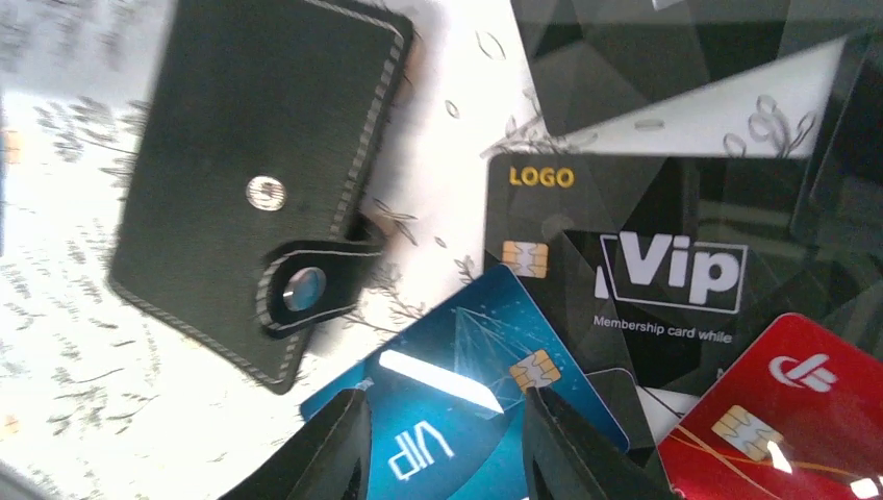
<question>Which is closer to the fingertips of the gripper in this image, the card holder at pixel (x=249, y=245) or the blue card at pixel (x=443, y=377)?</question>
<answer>The blue card</answer>
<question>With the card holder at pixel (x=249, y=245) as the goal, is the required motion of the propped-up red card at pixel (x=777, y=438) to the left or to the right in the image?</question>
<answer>Left</answer>
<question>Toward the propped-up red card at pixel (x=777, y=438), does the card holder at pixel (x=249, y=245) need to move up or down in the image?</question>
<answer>Down</answer>
